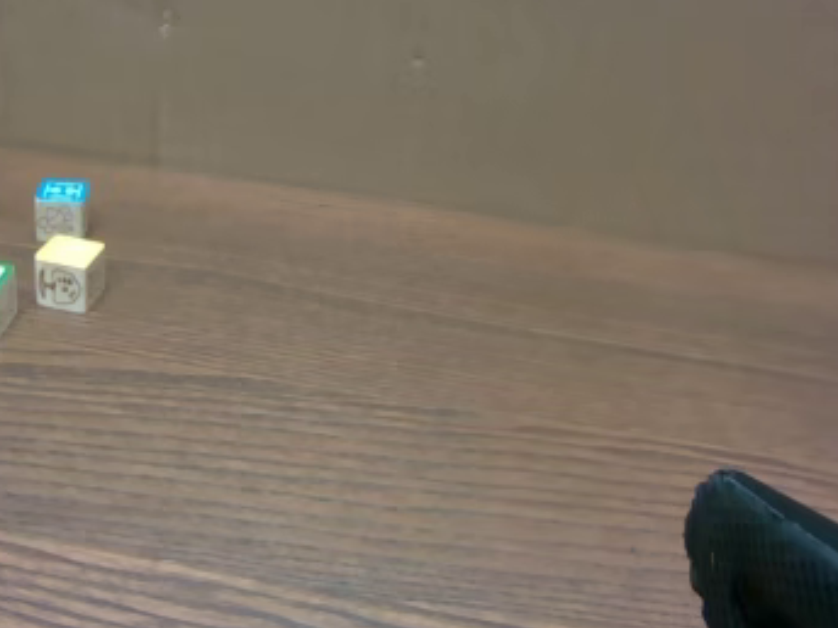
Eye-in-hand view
Input: Would nudging the camera leftward bring the tree-picture cube near (71, 273) closer to the middle of the view?
[A] no
[B] yes
Output: B
Input: Which side edge, left or right, would the tree-picture cube near (71, 273) leave the frame through if it took the shortest horizontal path out?
[A] left
[B] right
Output: A
